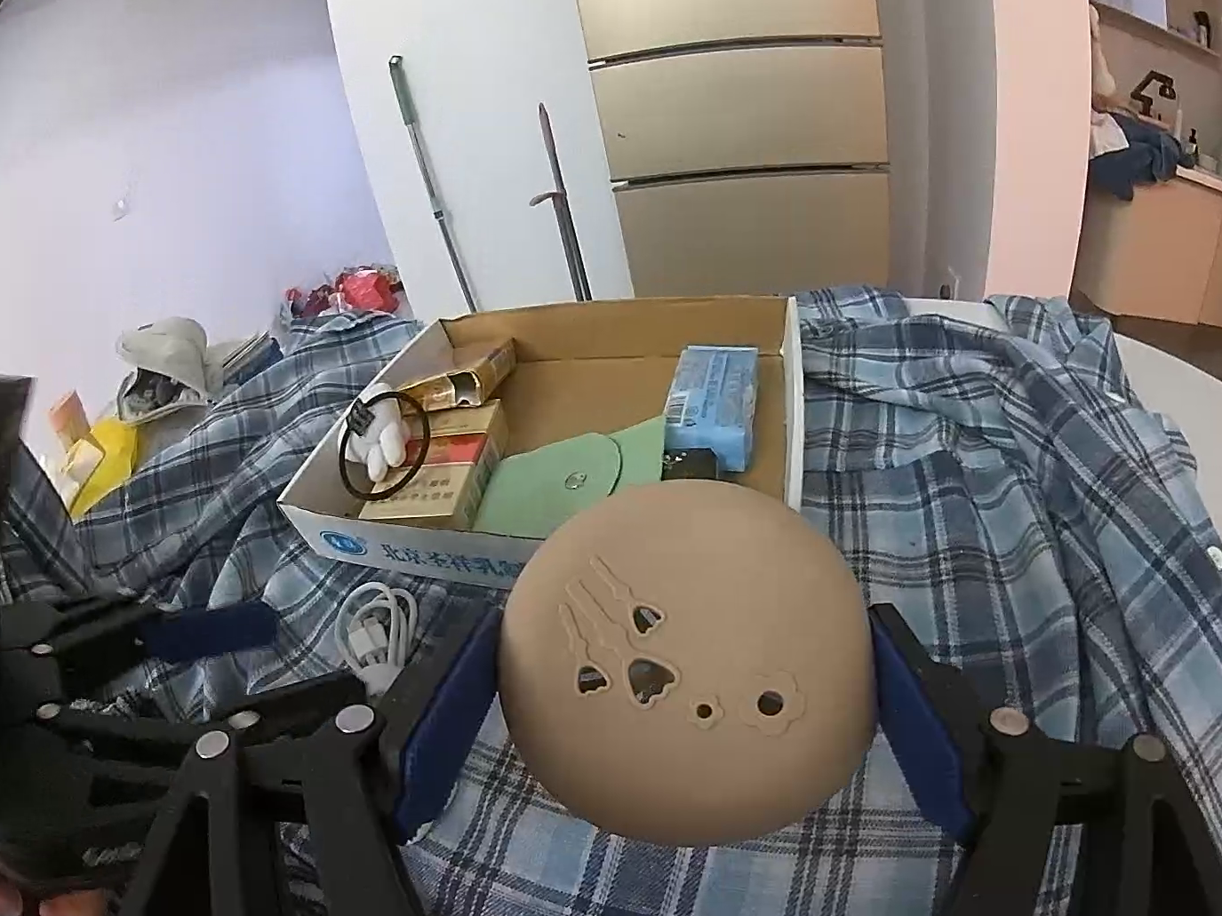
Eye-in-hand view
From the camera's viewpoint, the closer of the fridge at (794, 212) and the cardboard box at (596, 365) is the cardboard box.
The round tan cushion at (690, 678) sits 9.8 cm from the camera.
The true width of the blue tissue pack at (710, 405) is 4.2 cm.
